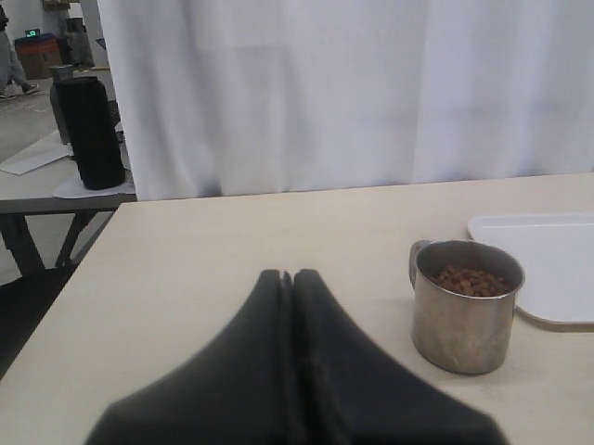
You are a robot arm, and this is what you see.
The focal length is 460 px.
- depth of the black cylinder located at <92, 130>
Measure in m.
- 0.744 metres.
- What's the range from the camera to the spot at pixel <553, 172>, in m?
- 0.708 metres.
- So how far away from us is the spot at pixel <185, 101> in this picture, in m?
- 0.632 metres.
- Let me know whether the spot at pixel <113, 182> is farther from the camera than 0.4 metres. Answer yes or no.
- Yes.
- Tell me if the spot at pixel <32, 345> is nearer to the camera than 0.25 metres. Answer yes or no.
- No.
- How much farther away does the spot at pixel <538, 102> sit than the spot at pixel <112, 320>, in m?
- 0.197 metres.
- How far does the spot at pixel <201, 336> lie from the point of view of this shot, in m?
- 0.426 metres.
